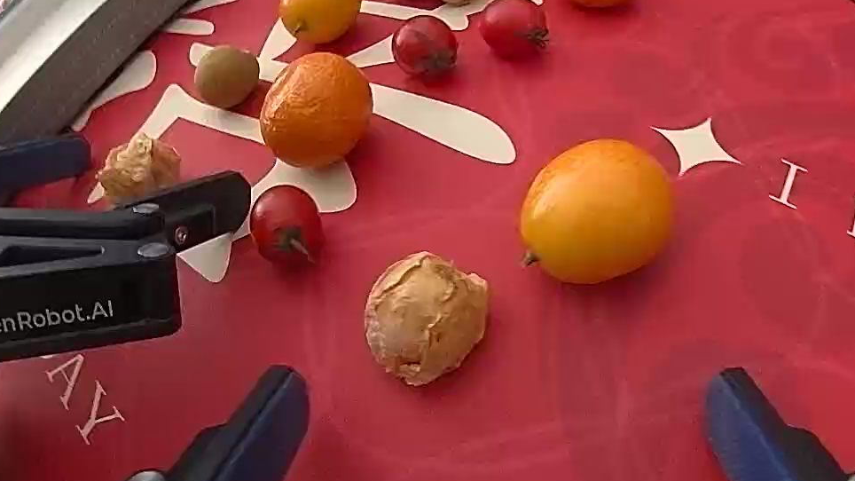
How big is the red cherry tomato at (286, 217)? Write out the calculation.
Real size ~ 2.2 cm
Edges: (286, 185), (286, 265)
Size in pixels = 265 - 185 = 80 px
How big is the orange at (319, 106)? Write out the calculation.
Real size ~ 3.6 cm
Edges: (278, 158), (353, 65)
Size in pixels = sqrt((353 - 278)**2 + (158 - 65)**2) = 119 px
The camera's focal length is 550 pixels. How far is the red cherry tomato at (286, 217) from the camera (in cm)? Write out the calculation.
Depth = focal length * real size / size in pixels = 550 * 2.2 / 80 = 15.1 cm
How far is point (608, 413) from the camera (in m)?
0.119
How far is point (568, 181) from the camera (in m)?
0.124
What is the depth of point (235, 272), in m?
0.152
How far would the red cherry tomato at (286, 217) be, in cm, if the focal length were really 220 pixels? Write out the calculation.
Depth = focal length * real size / size in pixels = 220 * 2.2 / 80 = 6.1 cm
